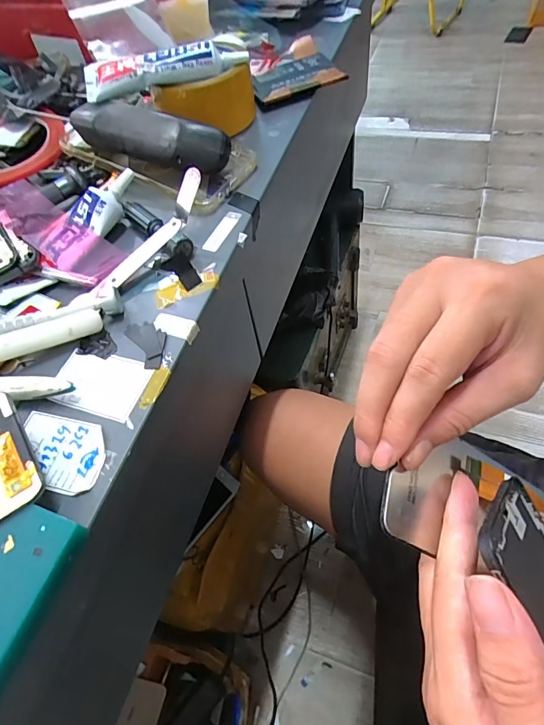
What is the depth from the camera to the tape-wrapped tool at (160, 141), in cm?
35.7
